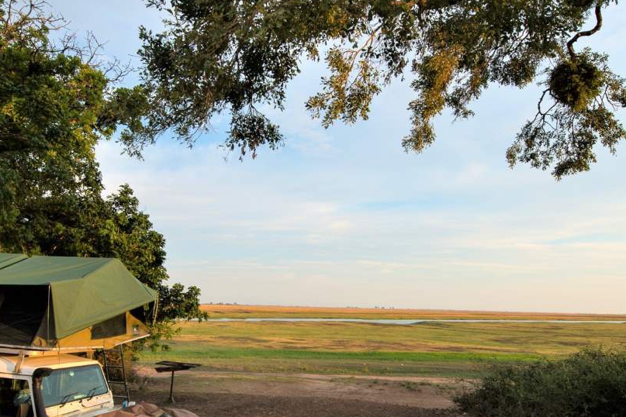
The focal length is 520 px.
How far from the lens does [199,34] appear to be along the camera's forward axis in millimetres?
7908

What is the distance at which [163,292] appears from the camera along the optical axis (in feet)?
52.4

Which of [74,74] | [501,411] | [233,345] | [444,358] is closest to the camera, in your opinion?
[501,411]

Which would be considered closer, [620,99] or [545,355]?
[620,99]

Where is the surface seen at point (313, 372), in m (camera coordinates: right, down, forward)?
(-0.02, 7.92, 24.42)

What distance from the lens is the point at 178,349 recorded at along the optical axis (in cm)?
3740

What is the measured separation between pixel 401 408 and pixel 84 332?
9607 millimetres

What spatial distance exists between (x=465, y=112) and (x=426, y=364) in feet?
57.8

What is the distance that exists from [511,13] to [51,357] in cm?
919

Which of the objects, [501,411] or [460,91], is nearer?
[501,411]

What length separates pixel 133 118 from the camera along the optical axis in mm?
8795

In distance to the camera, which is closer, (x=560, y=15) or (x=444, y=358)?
(x=560, y=15)

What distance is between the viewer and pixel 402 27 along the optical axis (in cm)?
1159

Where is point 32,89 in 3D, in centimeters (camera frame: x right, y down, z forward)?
(-720, -302, 1298)

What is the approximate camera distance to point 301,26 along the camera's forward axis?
8285 mm

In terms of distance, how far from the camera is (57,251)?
49.7 ft

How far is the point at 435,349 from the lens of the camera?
4416cm

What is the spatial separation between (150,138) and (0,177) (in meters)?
4.21

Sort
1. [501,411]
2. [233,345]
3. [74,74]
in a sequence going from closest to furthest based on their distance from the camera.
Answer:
[501,411] < [74,74] < [233,345]

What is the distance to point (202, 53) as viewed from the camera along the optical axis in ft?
26.3

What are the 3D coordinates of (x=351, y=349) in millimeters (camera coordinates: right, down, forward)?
(2997, 11543, 41719)

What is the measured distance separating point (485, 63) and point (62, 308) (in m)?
13.0

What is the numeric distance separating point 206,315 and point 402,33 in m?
10.4
